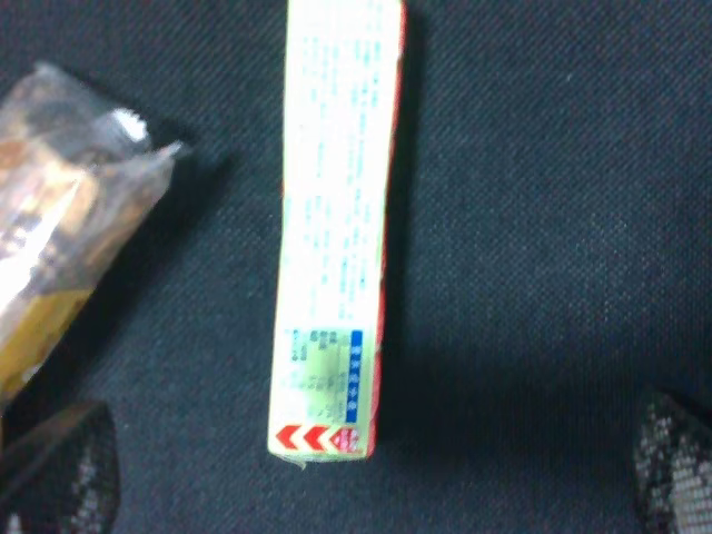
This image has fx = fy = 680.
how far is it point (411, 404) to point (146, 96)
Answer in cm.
about 11.9 cm
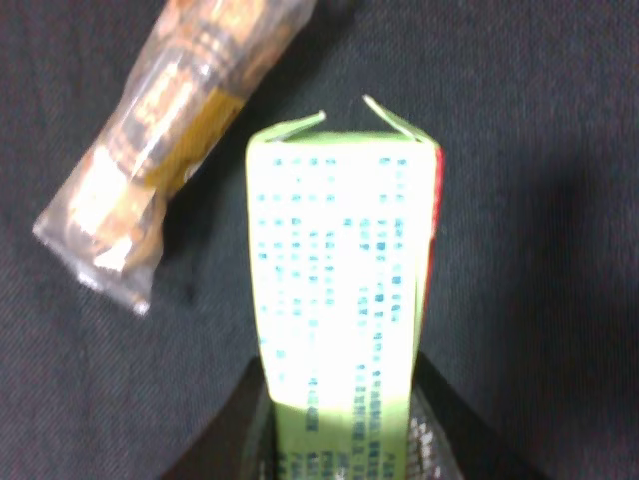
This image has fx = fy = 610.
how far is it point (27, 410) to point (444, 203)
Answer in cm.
about 19.2 cm
